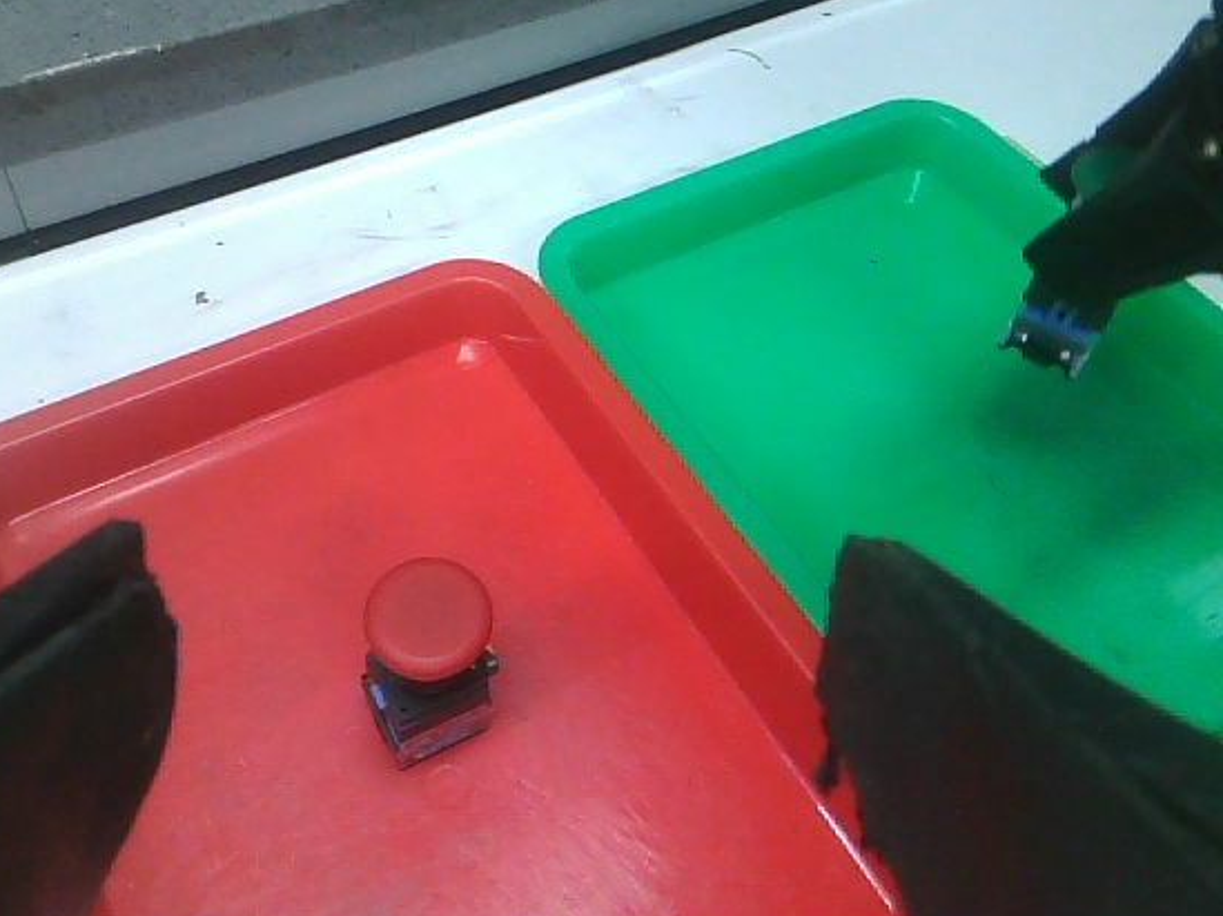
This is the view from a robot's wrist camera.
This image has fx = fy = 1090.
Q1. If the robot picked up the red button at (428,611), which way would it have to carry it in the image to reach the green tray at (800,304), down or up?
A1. Up.

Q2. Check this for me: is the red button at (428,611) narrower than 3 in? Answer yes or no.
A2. Yes.

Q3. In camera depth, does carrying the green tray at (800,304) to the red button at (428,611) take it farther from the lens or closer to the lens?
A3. Closer.

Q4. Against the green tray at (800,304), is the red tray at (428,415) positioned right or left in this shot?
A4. Left.

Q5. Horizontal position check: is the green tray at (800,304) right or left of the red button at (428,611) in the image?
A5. Right.

